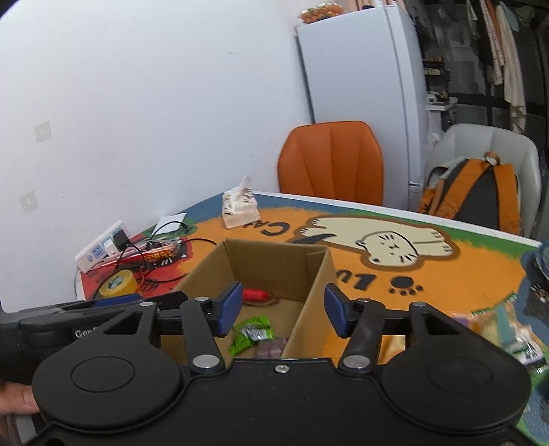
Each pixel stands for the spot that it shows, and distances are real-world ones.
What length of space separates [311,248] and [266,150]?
86.3 centimetres

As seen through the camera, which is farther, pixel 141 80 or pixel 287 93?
pixel 287 93

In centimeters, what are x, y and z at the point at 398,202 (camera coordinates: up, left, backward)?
(11.3, -55.9, -114.3)

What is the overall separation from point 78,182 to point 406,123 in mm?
1233

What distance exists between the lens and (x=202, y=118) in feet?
2.753

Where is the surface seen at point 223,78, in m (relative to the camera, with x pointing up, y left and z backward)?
(0.572, 0.223, -0.855)

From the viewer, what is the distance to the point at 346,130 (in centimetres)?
107.2

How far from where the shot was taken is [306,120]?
123.3 centimetres

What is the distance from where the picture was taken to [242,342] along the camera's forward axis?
0.925 feet

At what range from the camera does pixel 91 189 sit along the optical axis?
610 mm

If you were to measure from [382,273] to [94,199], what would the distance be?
2.560 feet

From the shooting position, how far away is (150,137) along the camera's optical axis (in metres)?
0.718

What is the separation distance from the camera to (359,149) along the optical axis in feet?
3.412

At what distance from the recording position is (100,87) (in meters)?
0.547

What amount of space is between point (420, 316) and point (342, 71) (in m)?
1.210

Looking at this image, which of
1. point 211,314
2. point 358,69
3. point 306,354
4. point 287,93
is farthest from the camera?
point 287,93

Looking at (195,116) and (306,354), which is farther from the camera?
(195,116)

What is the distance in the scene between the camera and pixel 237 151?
98.1cm

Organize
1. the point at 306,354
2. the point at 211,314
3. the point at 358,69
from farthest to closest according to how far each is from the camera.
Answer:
1. the point at 358,69
2. the point at 306,354
3. the point at 211,314

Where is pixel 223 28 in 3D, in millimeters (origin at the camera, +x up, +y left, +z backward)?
(792, 233, -782)

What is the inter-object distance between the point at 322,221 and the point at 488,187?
1.786 ft

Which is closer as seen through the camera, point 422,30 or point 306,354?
point 306,354

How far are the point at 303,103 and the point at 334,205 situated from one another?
0.786 meters
